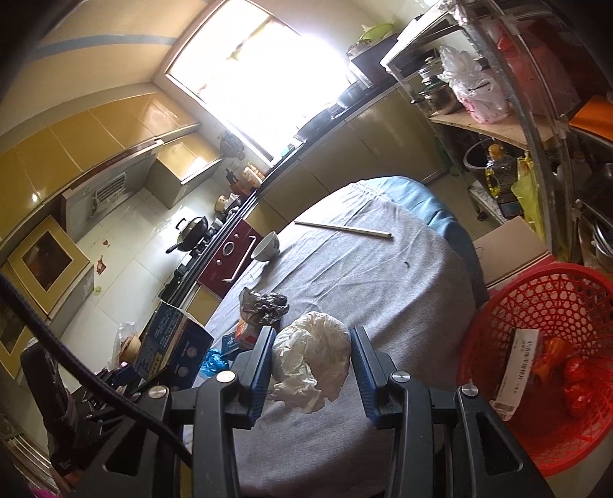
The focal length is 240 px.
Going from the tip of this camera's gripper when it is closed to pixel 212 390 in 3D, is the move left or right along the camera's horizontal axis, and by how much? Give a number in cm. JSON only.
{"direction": "left", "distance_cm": 3.3}

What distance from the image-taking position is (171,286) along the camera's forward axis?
45.02 inches

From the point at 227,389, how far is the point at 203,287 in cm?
107.0

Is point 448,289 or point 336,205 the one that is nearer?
point 448,289

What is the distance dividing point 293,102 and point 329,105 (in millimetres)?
508

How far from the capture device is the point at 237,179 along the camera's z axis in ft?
7.005

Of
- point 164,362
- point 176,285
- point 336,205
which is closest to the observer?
point 164,362

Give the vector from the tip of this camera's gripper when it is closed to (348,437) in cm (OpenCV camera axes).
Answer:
(3.9, 13.7, 6.8)

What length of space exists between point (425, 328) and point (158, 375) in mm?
274

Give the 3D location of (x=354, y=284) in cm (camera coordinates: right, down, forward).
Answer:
(7.1, 2.4, 37.3)

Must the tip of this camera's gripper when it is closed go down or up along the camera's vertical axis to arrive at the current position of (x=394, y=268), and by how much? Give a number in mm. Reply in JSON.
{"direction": "up", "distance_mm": 38}

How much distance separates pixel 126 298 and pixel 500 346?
168.1 centimetres

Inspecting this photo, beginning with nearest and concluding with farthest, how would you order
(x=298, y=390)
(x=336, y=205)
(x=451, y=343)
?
1. (x=298, y=390)
2. (x=451, y=343)
3. (x=336, y=205)

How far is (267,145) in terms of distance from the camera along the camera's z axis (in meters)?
2.071

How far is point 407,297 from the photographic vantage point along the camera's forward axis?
264mm

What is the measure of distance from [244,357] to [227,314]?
2.420 ft

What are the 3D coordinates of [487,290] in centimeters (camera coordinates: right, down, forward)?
(26.6, 3.1, 28.1)

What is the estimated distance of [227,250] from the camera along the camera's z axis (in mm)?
1242

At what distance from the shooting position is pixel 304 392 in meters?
0.091

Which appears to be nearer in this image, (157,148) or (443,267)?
(443,267)

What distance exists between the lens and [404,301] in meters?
0.264

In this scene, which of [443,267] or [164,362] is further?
[443,267]

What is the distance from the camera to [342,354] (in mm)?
109

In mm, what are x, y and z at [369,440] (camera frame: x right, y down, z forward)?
(59, 170, 185)

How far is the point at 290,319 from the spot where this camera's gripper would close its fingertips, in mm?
326

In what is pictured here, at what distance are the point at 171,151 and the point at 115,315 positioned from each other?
4.433ft

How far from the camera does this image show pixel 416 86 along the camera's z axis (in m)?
1.018
